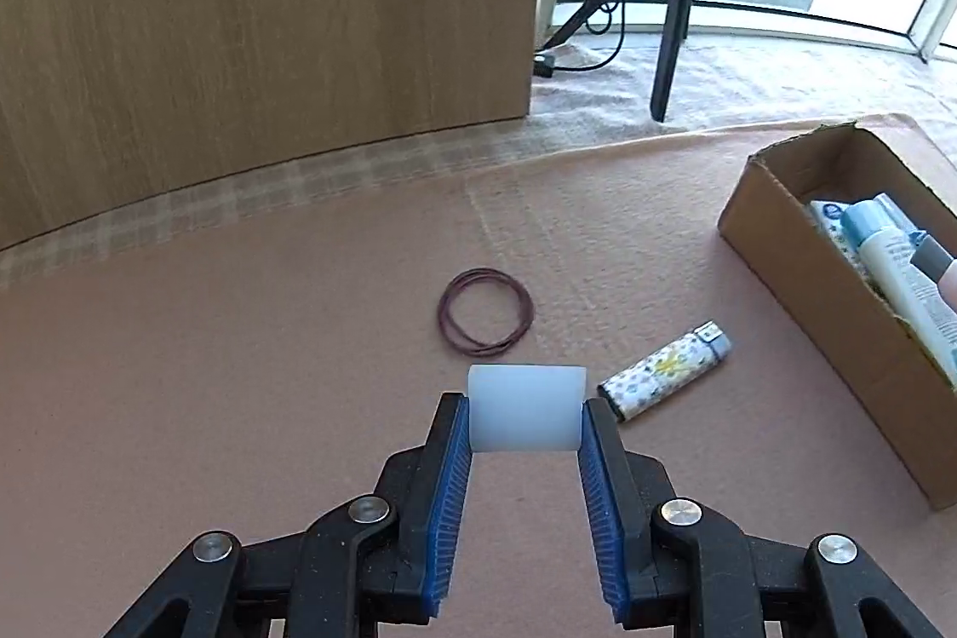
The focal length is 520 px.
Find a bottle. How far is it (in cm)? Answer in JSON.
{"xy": [883, 247], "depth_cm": 26.8}
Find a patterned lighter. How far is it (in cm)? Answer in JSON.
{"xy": [698, 351], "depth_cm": 26.4}
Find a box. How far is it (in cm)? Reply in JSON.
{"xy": [769, 227], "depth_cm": 29.4}
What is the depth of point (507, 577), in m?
0.193
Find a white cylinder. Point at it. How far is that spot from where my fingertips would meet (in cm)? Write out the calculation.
Where the fingertips would meet: pixel (522, 408), depth ≈ 13.1 cm
White cylinder: pixel (523, 408), depth ≈ 11.4 cm
Forward = object depth - fingertip depth = 11.4 - 13.1 = -1.7 cm
Right of the fingertips ≈ 0.0 cm
Down from the fingertips ≈ -0.4 cm
Distance = √(forward² + right² + down²) = √((-1.7)² + 0.0² + (-0.4)²) = 1.7 cm
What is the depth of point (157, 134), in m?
0.268
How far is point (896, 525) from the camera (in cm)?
21.8
